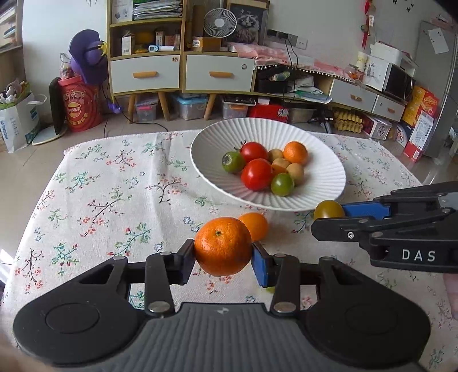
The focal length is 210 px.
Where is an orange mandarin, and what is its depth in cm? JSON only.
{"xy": [222, 246], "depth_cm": 13.0}
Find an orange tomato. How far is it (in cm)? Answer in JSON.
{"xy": [255, 226], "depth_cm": 20.8}
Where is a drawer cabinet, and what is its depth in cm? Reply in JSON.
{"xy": [183, 74], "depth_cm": 96.0}
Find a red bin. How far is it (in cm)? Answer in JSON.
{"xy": [83, 106], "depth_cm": 95.6}
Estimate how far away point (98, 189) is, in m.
0.257
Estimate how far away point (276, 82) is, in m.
1.058
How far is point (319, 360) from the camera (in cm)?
3.7
